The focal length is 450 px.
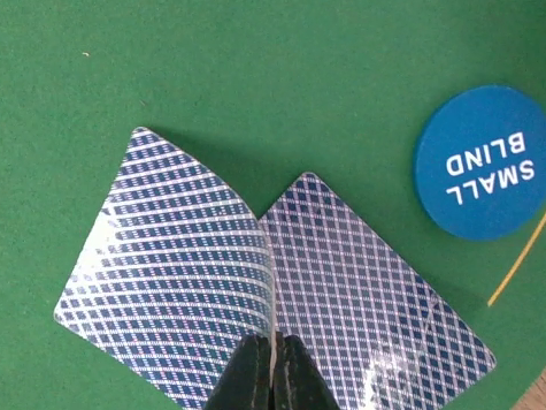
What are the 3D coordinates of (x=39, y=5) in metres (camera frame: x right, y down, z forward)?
(-0.060, -0.051, 0.113)

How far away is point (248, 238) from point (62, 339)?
6.3 centimetres

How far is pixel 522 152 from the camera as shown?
14.3cm

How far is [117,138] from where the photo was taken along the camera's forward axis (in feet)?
0.402

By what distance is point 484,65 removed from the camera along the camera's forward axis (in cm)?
13.9

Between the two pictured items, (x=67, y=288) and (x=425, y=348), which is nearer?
(x=67, y=288)

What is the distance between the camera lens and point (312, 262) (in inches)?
5.34

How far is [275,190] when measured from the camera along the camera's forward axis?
0.134m

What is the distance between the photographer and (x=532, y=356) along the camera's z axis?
0.163 meters

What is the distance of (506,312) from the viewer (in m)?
0.158

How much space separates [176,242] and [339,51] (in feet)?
0.236

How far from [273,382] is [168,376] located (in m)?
0.062

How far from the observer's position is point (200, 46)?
0.402ft

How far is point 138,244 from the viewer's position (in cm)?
12.5

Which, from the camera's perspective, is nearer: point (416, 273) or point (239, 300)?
point (239, 300)

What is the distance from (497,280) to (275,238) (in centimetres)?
8.1

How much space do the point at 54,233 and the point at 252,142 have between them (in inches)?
2.42

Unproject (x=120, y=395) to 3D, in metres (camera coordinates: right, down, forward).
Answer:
(-0.047, 0.058, 0.136)

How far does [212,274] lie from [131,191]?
0.032 meters

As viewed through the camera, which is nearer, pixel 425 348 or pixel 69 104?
pixel 69 104

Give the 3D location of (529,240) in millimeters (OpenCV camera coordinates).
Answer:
(88, 12, 154)
